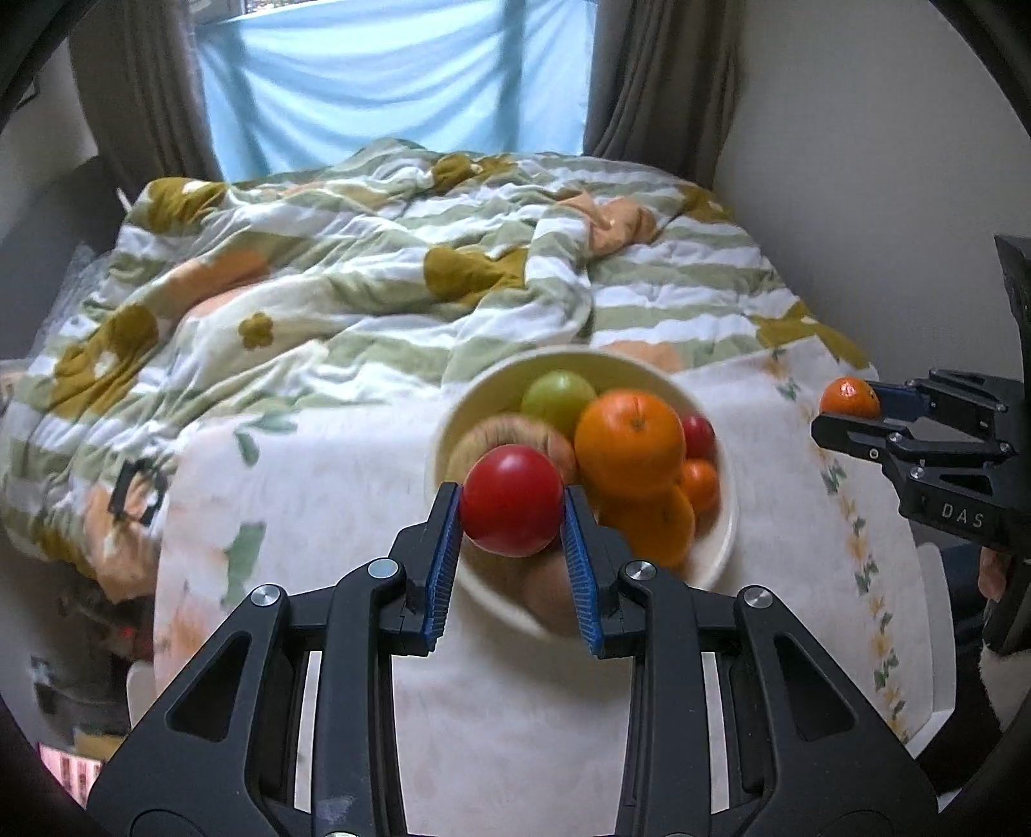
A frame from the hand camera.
### Tell me the width of the tomato @ (510, 504) in the real world. I need it in cm. Reply in plain English.
The span of the tomato @ (510, 504) from edge to edge is 2.9 centimetres.

### Which is further into the scene, the green-striped quilt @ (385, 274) or the bowl? Reply in plain English.
Between the green-striped quilt and the bowl, the more distant from the lens is the green-striped quilt.

### In this picture, how far from the camera is the tomato @ (510, 504) in cm? Reply in plain English.
The tomato @ (510, 504) has a depth from the camera of 10.4 centimetres.

